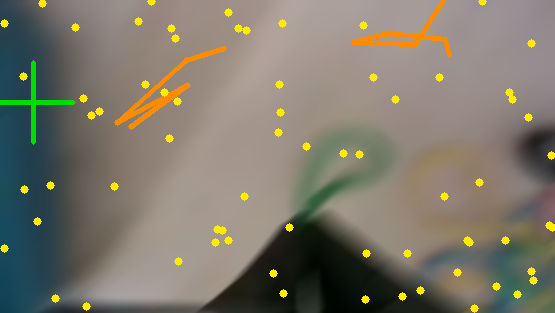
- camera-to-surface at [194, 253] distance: 209 mm.
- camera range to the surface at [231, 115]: 193 mm.
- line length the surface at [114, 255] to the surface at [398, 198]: 168 mm.
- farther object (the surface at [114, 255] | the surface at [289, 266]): The surface at [114, 255].
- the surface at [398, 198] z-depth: 194 mm.
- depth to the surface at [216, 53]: 189 mm.
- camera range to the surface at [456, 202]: 192 mm.
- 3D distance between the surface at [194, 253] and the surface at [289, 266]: 149 mm.
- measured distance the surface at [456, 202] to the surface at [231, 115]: 126 mm.
